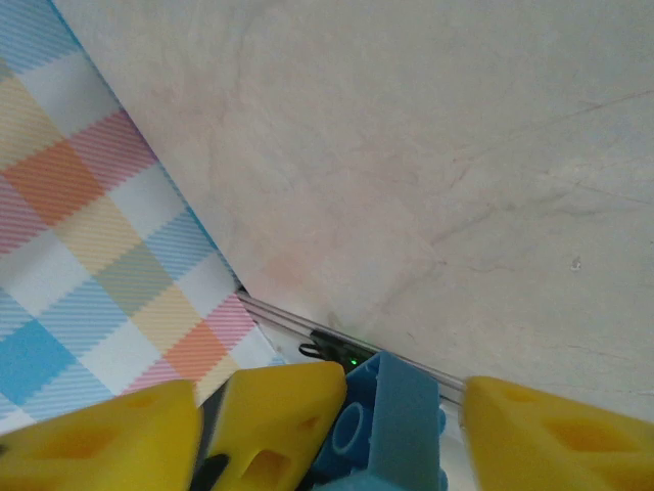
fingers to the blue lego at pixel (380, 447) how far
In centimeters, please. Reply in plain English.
Right now, the blue lego at pixel (380, 447) is 1.5 cm from the gripper tips.
